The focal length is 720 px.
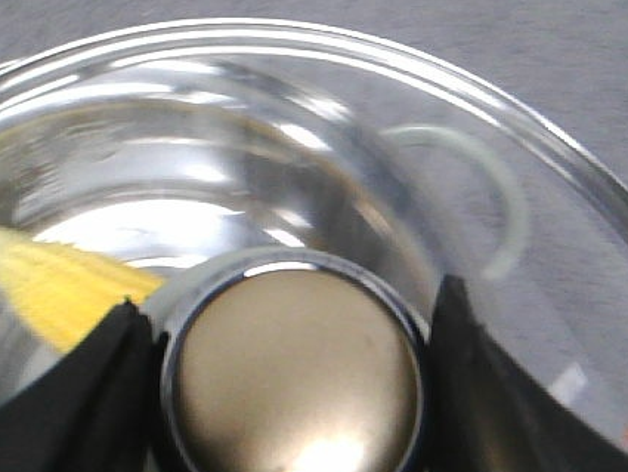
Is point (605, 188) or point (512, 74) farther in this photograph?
point (512, 74)

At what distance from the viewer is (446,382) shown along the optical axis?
0.107 metres

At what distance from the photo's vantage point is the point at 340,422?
0.340 feet

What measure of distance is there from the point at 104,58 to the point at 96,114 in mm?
43

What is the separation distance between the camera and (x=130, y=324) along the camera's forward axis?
106 millimetres

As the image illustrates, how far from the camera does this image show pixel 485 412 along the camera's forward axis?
0.310 ft

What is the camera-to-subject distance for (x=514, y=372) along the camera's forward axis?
9.6 centimetres

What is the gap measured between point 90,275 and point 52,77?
79 mm

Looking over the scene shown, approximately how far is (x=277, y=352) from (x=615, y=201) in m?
0.125

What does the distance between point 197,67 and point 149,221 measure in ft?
0.304

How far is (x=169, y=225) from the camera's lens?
326 mm

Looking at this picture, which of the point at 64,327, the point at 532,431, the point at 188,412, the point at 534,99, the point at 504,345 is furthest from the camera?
the point at 534,99

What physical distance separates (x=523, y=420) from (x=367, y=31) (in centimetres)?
40.2

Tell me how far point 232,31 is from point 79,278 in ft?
0.390

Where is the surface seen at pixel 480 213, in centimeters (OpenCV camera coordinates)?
(9.6, -1.3, 41.6)

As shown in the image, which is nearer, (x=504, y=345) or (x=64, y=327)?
(x=64, y=327)

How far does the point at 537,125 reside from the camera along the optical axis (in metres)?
0.208

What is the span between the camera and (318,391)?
0.105 metres

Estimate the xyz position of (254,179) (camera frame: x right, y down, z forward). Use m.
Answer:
(-0.026, -0.024, 0.314)

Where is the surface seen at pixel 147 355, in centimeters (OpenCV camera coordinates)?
(-2.5, 1.8, 11.0)

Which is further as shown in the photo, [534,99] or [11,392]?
[534,99]

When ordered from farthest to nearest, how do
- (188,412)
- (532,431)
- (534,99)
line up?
(534,99), (188,412), (532,431)

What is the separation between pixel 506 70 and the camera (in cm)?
45.7
